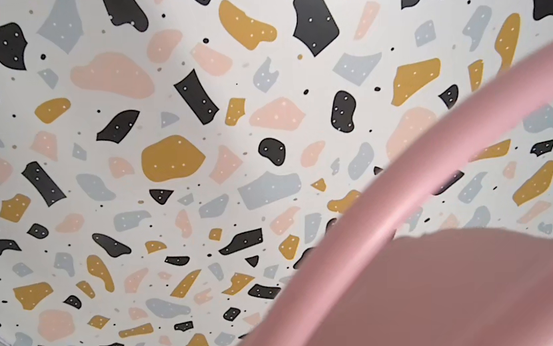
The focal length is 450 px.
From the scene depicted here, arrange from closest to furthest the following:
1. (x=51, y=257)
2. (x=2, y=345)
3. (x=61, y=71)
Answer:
(x=61, y=71) < (x=51, y=257) < (x=2, y=345)

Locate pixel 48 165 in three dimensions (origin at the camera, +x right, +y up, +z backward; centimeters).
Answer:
(-23.6, 0.7, -43.4)

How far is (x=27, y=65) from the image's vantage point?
376mm

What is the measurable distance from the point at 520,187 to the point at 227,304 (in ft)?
1.330

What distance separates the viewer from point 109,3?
1.211ft

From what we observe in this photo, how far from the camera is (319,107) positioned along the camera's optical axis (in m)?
0.480

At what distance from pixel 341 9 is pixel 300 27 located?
0.038 m

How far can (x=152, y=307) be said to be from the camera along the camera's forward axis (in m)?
0.588

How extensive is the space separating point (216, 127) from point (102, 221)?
16.9 centimetres

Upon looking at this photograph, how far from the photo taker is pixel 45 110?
403 millimetres

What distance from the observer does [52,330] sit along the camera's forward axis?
1.860ft

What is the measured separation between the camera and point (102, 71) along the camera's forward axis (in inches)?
15.66

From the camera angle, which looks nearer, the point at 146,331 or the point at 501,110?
the point at 501,110

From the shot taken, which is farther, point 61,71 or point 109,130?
point 109,130

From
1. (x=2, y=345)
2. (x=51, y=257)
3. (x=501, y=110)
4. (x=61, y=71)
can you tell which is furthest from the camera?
(x=2, y=345)

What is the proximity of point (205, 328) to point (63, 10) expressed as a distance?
17.47 inches

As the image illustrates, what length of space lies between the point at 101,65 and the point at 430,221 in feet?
1.468

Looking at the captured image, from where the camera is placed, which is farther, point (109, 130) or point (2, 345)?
point (2, 345)

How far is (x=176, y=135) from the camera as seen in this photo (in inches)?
17.85

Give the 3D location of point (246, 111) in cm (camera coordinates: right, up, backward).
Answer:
(-3.4, 5.6, -46.1)

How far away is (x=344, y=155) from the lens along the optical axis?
0.524 meters

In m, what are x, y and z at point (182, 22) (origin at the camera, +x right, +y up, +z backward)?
(-0.085, 0.121, -0.394)

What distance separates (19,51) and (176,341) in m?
0.438
